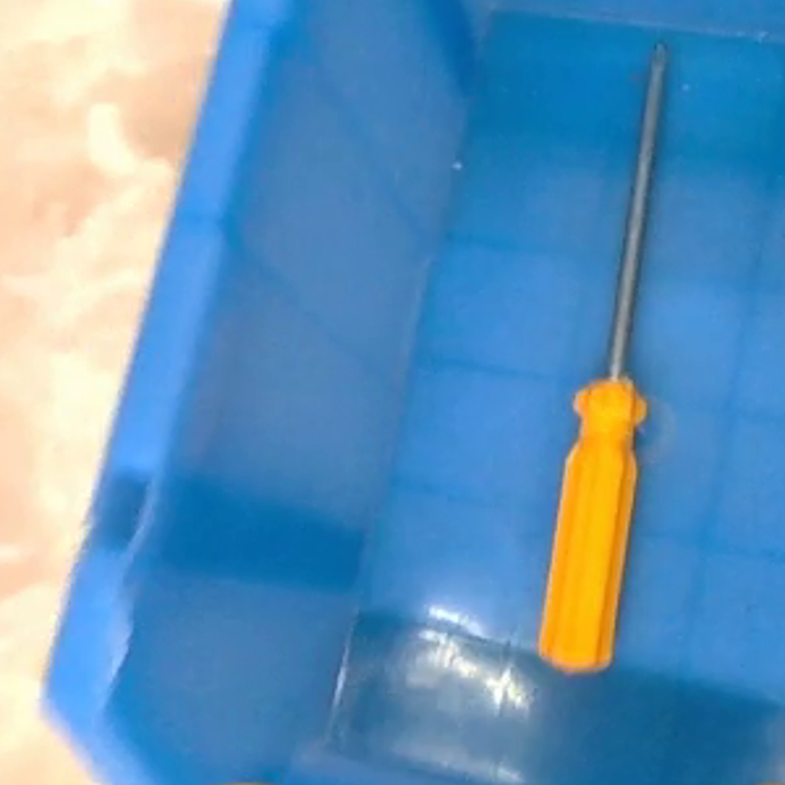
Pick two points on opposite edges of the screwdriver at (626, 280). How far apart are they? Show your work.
Real size ≈ 16.6 cm
Edges: (572, 671), (660, 44)
Size in pixels = √((660 - 572)² + (671 - 44)²) = 633 px
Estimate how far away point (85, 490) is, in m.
0.28
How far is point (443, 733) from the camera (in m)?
0.25
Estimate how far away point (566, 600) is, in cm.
24.0
